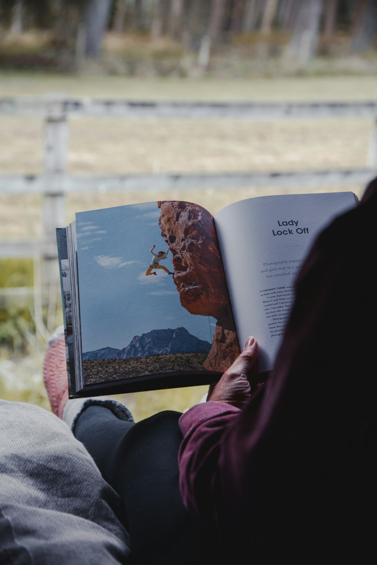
[INFO] width of the book page at (150, 292): 215mm
[INFO] the book page at (150, 292) or the maroon sweater sleeve at (201, 449) farther away: the book page
[INFO] the maroon sweater sleeve at (201, 449) / the book page at (150, 292) distance: 294mm
[INFO] the purple sleeve cuff at (204, 414) vs the pink knit sock at (56, 373) farther: the pink knit sock
